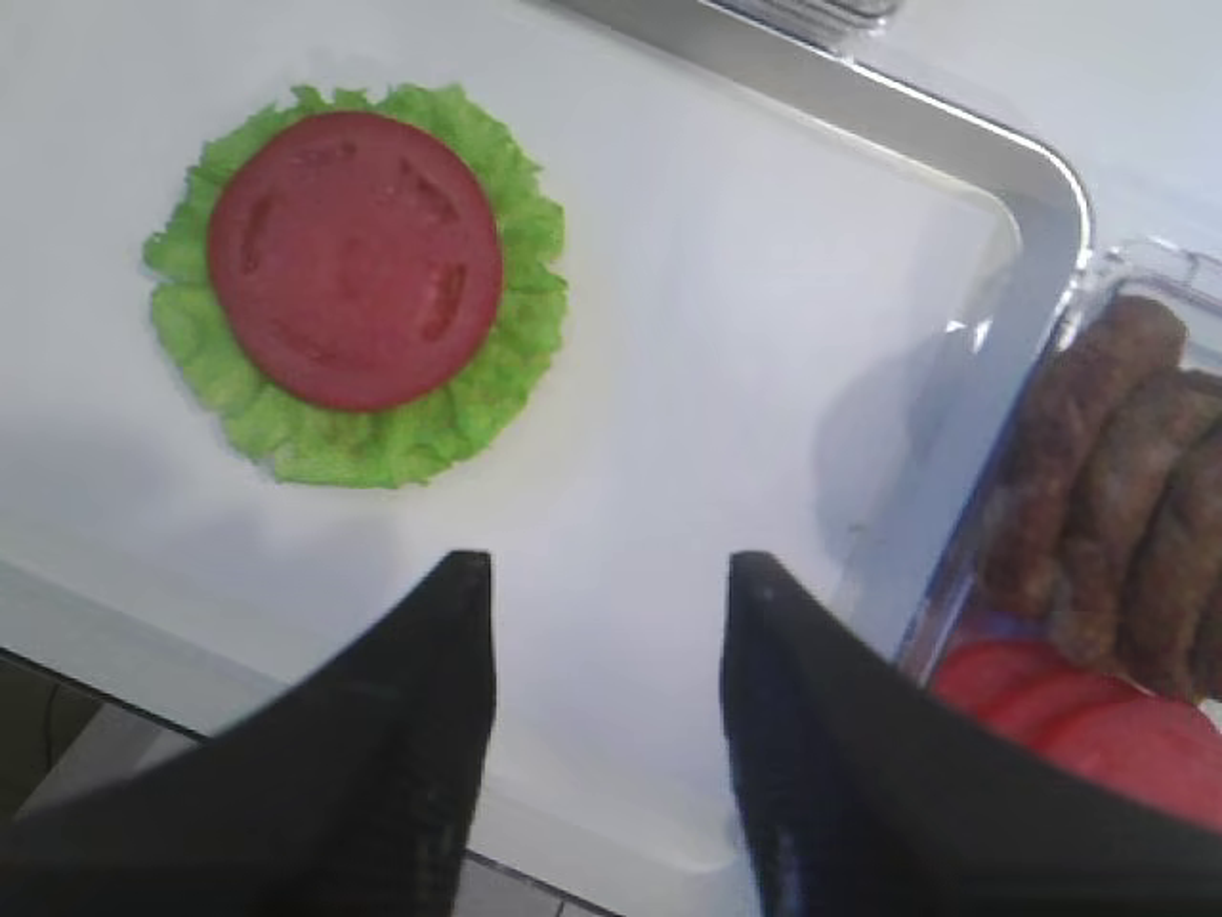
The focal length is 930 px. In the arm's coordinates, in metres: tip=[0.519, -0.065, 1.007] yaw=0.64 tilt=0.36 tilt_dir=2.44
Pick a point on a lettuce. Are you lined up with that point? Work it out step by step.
Lettuce: at (308, 444)
Spot straight below the gripper: (657, 516)
Gap right in the image ≈ -0.100 m
Gap up in the image ≈ 0.023 m
Image right, in the arm's axes = (cos(yaw), sin(yaw)) = (cos(0.64), sin(0.64)) = (0.802, 0.597)
Image up, in the arm's axes = (-sin(yaw), cos(yaw)) = (-0.597, 0.802)
Move = gap right * image right + gap up * image up = -0.100 * (0.802, 0.597) + 0.023 * (-0.597, 0.802) = (-0.094, -0.041) m
Goal = tip + move = (0.519, -0.065) + (-0.094, -0.041) = (0.425, -0.106) m
Length of the move = sqrt((-0.094)^2 + (-0.041)^2) = 0.103 m
Lined up (within 0.02 m)? 0.103 >= 0.02, so no
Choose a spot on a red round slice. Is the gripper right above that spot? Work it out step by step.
Red round slice: at (354, 243)
Spot straight below the gripper: (657, 516)
Gap right in the image ≈ -0.085 m
Gap up in the image ≈ 0.081 m
Image right, in the arm's axes = (cos(yaw), sin(yaw)) = (cos(0.64), sin(0.64)) = (0.802, 0.597)
Image up, in the arm's axes = (-sin(yaw), cos(yaw)) = (-0.597, 0.802)
Move = gap right * image right + gap up * image up = -0.085 * (0.802, 0.597) + 0.081 * (-0.597, 0.802) = (-0.117, 0.014) m
Goal = tip + move = (0.519, -0.065) + (-0.117, 0.014) = (0.402, -0.051) m
Length of the move = sqrt((-0.117)^2 + 0.014^2) = 0.118 m
Lined up (within 0.02 m)? 0.118 >= 0.02, so no
